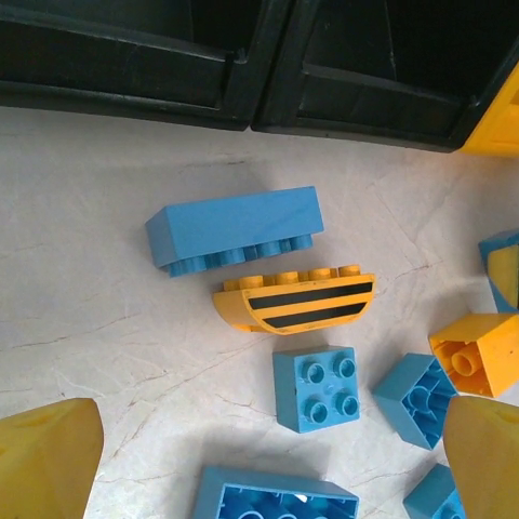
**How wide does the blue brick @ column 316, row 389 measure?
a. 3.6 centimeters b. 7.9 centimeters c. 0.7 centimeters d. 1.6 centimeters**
a

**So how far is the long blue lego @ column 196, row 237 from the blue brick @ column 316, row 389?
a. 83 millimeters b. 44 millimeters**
a

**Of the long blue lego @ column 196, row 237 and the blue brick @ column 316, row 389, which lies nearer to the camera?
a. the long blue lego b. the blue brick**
a

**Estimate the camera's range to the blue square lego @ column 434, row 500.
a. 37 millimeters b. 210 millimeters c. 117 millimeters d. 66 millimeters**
b

